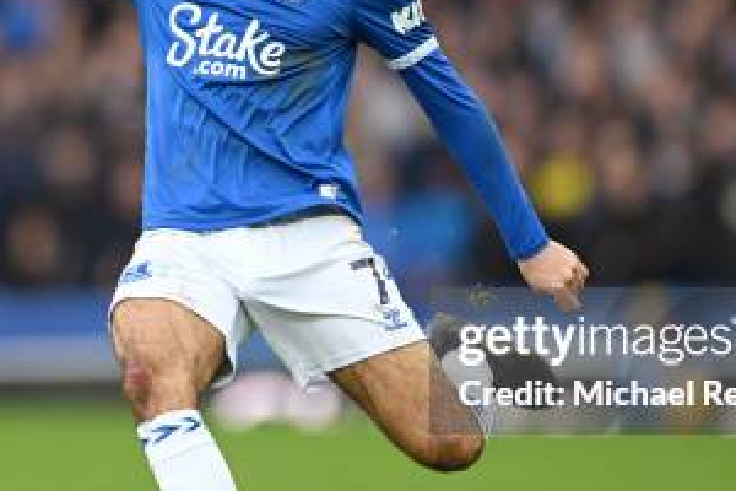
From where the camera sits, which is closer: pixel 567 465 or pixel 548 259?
pixel 548 259

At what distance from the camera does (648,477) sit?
34.3 metres

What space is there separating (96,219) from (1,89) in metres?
1.78

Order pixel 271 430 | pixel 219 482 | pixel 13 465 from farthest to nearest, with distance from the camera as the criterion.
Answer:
pixel 271 430 → pixel 13 465 → pixel 219 482

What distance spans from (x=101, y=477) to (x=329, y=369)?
1623cm

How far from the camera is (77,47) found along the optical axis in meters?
44.4

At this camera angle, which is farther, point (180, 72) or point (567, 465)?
point (567, 465)

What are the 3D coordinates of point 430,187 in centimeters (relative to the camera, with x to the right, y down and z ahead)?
(46, -43, 4191)

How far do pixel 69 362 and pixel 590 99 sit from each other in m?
4.72

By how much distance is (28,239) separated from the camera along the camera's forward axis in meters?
42.4

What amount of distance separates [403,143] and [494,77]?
92cm

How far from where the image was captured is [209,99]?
55.9 feet

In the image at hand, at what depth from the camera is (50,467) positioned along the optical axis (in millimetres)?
34554

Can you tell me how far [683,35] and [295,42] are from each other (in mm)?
26022

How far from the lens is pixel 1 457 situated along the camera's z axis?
3602cm

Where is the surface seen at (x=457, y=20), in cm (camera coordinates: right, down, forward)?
(70, -175, 4403)

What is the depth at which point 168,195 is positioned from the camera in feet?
56.1

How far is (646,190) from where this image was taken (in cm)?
3987

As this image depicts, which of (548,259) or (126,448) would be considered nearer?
(548,259)

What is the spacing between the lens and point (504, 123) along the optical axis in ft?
137

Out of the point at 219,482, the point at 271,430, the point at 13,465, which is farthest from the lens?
the point at 271,430

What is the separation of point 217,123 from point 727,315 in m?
1.86

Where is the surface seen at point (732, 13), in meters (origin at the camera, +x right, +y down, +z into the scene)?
(2.83, -1.80, 43.93)
